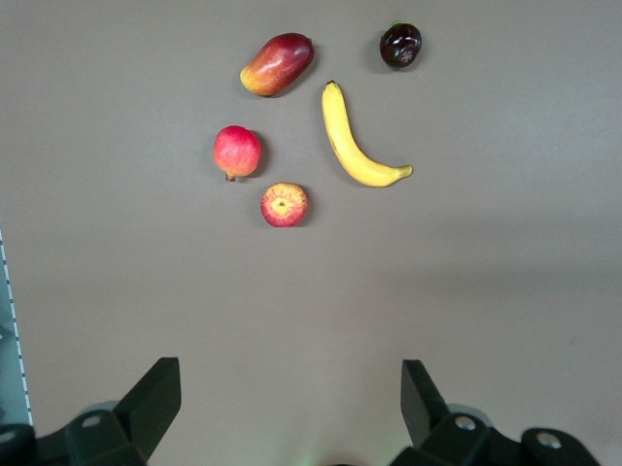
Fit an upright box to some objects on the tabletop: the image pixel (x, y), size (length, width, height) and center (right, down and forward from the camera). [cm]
dark purple eggplant: [400, 45]; [5.7, 5.6, 5.2]; [13.2, -27.7, 56.5] cm
red apple: [282, 59]; [11.6, 6.4, 5.3]; [-4.8, -25.8, 59.0] cm

